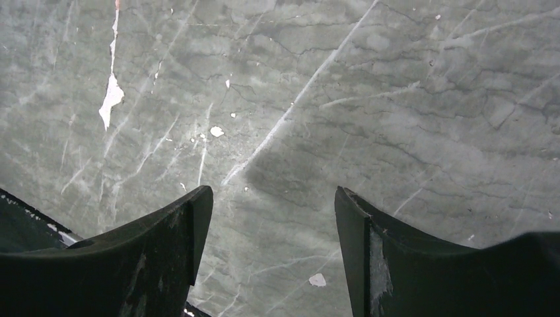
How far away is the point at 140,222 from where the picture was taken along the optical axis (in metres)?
0.096

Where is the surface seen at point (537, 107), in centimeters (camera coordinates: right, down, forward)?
(10.4, -2.1, 11.7)

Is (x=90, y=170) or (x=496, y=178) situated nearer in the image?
(x=496, y=178)

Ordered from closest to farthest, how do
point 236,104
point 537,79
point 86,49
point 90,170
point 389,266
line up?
point 389,266 < point 537,79 < point 236,104 < point 86,49 < point 90,170

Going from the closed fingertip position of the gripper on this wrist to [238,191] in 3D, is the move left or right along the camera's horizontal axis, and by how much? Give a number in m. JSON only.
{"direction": "left", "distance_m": 0.022}

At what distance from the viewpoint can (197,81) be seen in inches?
6.53

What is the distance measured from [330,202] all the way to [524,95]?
0.320 feet

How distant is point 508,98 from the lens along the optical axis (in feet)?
0.391

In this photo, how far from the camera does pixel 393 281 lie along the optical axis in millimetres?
71

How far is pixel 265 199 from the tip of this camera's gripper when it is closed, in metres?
0.022

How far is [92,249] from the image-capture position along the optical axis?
7.0 centimetres

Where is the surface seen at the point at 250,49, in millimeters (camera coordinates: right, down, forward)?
(-18, -57, 151)

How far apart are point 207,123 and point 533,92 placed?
0.158 meters

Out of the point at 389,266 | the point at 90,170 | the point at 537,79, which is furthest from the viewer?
the point at 90,170

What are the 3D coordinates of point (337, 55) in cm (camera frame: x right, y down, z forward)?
(2.5, -4.9, 13.8)

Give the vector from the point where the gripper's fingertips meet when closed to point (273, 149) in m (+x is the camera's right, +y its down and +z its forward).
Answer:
(-0.001, -0.023, 0.011)

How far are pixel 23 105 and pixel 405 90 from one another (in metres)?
0.275

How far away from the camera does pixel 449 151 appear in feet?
0.431

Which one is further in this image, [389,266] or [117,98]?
[117,98]

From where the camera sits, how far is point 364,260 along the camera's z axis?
95 mm

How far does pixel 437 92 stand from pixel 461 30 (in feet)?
0.086

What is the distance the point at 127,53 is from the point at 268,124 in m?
0.102

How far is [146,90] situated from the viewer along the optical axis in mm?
179

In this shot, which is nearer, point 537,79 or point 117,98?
point 537,79

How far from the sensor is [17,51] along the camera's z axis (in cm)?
20.9

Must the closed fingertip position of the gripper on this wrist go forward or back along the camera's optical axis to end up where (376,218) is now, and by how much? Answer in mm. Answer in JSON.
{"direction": "back", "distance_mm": 52}
